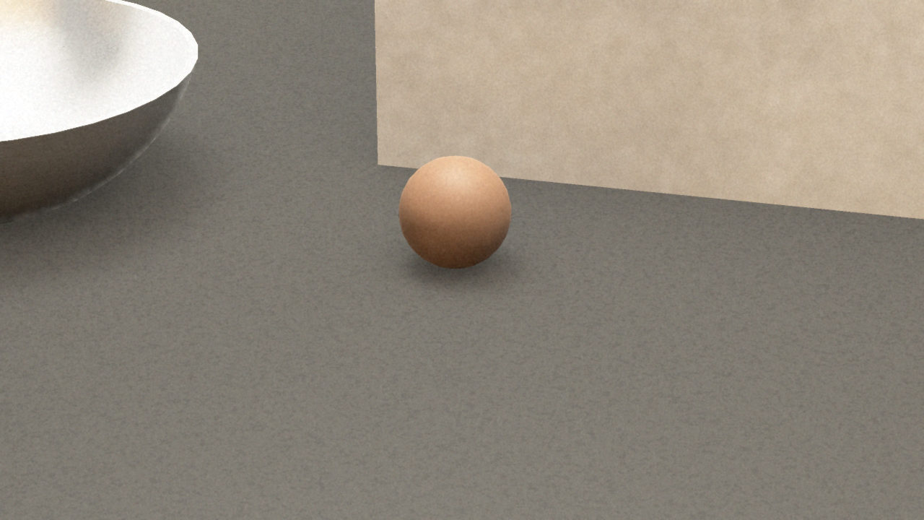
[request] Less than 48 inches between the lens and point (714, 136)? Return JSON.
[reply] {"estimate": true}
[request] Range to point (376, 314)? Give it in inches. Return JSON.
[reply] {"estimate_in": 25.8}
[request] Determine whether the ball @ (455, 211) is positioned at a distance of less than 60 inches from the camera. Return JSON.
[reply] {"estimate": true}
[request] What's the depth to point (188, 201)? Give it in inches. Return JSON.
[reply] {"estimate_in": 29.0}
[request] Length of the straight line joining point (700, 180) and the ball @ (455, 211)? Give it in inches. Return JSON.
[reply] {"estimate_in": 4.5}
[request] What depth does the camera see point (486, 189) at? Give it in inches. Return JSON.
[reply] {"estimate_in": 26.3}
